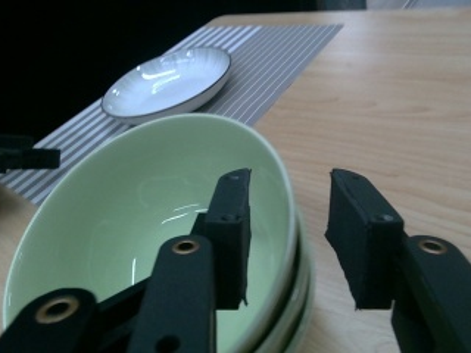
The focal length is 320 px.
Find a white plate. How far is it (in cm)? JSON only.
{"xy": [174, 83], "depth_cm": 46.9}
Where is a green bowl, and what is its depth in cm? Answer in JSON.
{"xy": [128, 197], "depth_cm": 20.2}
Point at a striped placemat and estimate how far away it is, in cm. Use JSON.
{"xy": [273, 50], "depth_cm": 48.1}
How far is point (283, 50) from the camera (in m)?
0.47
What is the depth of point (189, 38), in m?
0.61
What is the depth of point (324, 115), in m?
0.34
